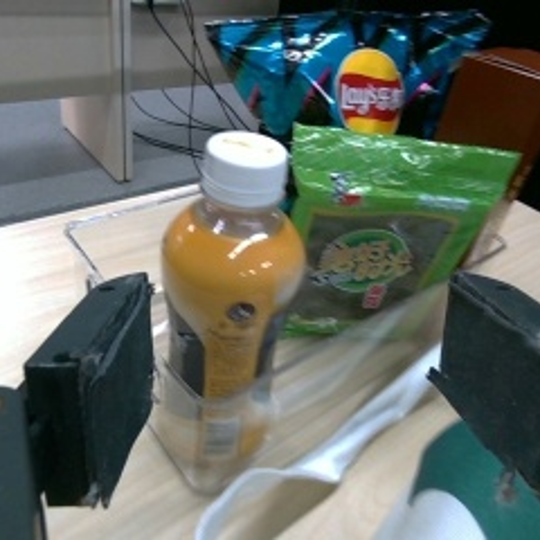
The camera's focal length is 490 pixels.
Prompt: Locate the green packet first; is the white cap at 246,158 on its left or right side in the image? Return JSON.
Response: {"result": "left"}

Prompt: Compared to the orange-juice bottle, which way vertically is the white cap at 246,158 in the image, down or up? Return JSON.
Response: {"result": "up"}

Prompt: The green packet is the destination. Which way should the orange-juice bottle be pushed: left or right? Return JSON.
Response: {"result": "right"}

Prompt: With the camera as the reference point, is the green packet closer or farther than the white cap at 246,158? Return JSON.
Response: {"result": "farther"}

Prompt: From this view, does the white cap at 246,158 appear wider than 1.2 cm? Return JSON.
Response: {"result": true}

